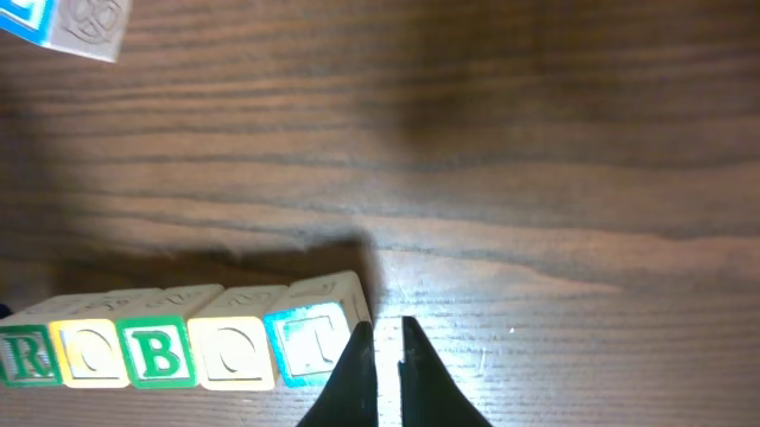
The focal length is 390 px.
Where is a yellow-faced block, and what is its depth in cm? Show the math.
Location: (235, 365)
Endpoints: (236, 288), (236, 389)
Apparent size = 389 - 288 = 101 px
True size ≈ 3.9 cm
Depth = focal length × true size / apparent size = 390 × 3.9 / 101 = 15.1 cm
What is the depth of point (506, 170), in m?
0.143
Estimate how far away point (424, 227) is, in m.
0.152
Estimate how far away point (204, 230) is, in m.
0.166
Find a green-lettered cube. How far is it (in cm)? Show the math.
Location: (30, 369)
Endpoints: (50, 299), (50, 386)
Apparent size = 386 - 299 = 87 px
True size ≈ 3.8 cm
Depth = focal length × true size / apparent size = 390 × 3.8 / 87 = 17.0 cm
